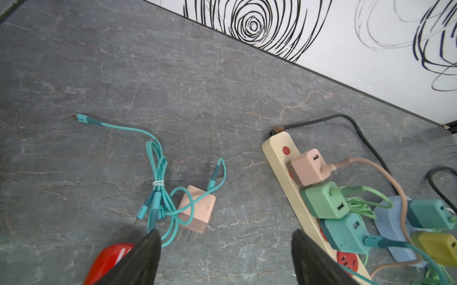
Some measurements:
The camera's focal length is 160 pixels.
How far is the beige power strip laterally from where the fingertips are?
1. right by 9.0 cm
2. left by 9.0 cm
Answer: 1
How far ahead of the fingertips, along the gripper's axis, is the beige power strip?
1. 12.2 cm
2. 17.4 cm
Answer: 2
